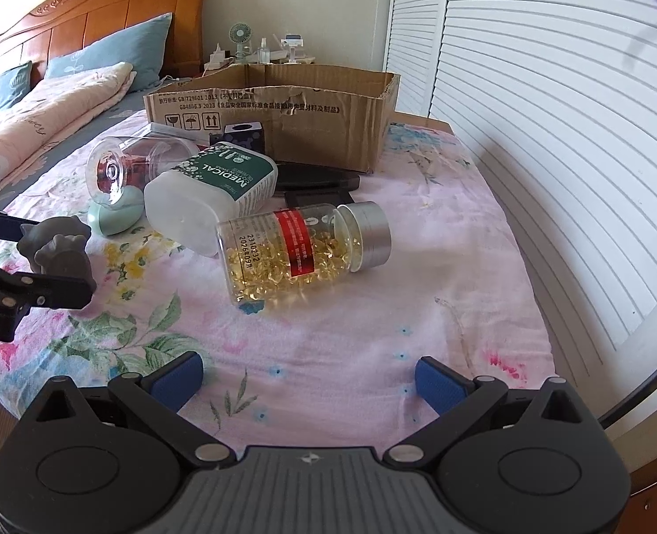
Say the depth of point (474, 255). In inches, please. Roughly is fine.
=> ~9 in.
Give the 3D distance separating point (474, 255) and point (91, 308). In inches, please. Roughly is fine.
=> ~10 in.
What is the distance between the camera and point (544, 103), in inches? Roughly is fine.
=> ~14 in.
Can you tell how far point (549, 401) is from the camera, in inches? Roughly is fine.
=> ~3 in.
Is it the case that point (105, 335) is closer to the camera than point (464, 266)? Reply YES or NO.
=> YES.
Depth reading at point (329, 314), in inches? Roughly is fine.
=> ~7 in.
